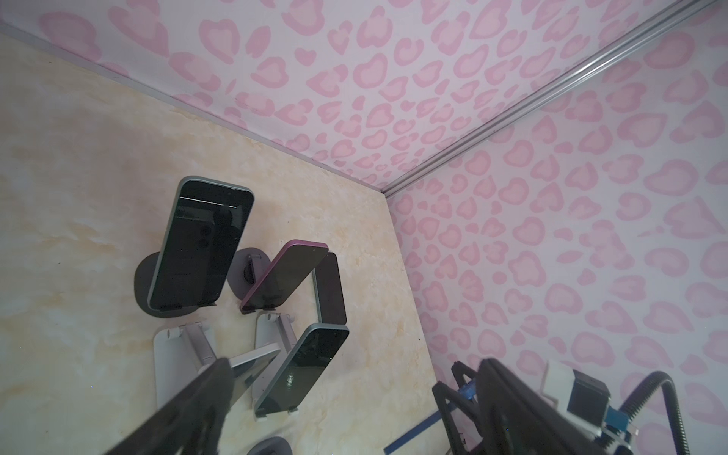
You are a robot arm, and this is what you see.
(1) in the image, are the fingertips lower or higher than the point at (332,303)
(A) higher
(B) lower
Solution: B
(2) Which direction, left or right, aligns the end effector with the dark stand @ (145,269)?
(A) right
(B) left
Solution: B
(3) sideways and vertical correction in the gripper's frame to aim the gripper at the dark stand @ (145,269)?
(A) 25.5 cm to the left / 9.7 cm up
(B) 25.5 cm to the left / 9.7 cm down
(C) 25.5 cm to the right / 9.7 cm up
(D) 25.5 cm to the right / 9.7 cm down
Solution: B
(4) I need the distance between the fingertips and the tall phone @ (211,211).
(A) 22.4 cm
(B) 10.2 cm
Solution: A
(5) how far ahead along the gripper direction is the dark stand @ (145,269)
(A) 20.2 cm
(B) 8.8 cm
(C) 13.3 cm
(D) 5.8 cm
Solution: A
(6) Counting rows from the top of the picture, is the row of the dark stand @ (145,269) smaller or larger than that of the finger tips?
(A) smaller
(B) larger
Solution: A
